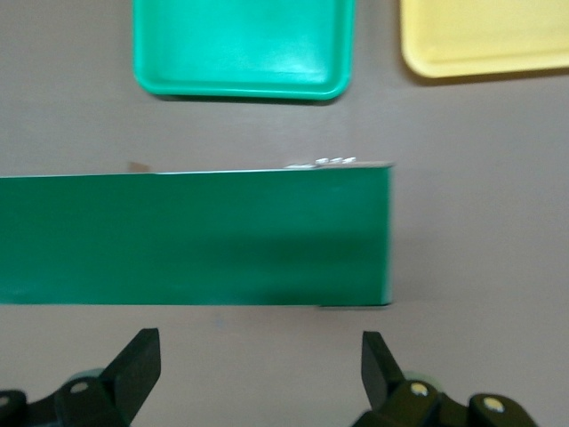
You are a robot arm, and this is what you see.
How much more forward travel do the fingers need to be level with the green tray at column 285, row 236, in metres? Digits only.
0.209
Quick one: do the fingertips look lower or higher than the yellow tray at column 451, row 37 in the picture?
lower
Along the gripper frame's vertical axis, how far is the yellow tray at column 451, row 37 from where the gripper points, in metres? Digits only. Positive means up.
0.237
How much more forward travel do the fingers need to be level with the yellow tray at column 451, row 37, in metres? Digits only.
0.259
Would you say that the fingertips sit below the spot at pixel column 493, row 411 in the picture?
no
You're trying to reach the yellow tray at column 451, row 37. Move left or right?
right
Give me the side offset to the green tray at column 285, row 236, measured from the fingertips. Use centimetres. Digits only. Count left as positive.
-1.2
